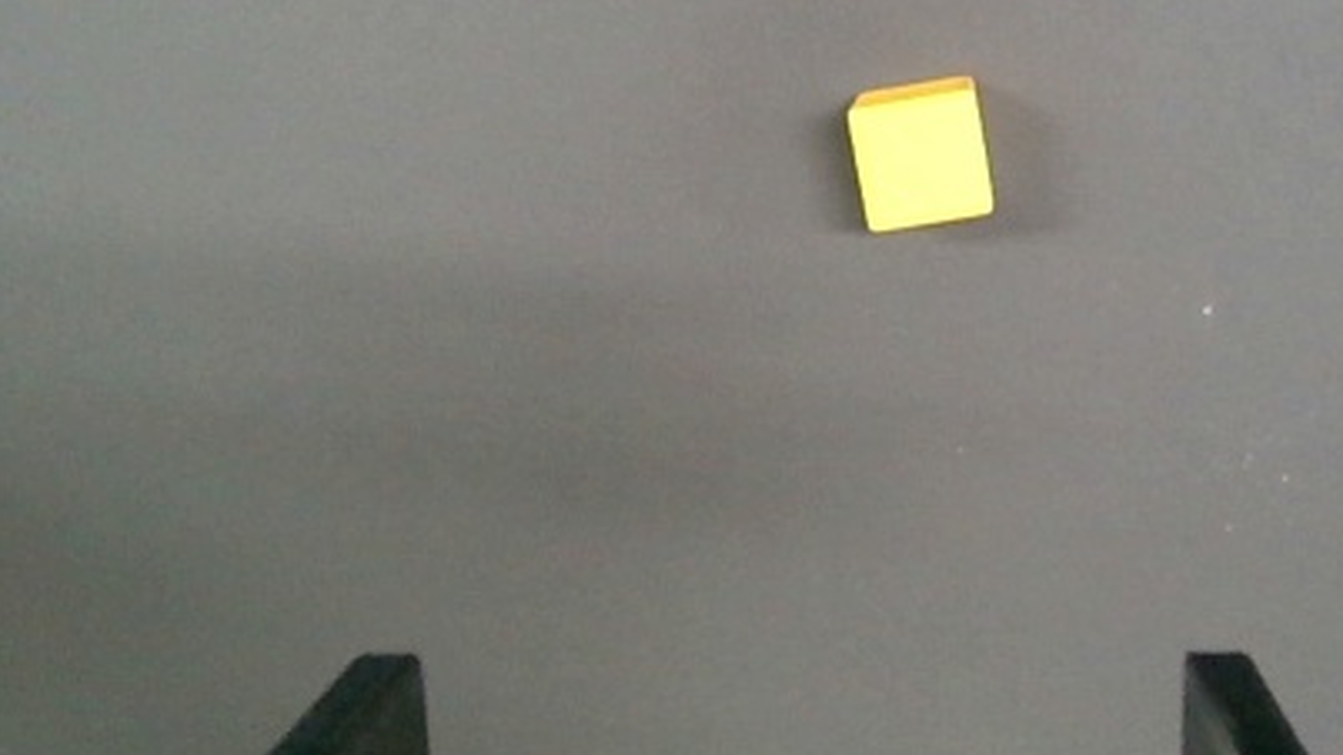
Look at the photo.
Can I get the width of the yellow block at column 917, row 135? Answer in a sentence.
I'd estimate 5.0 cm.
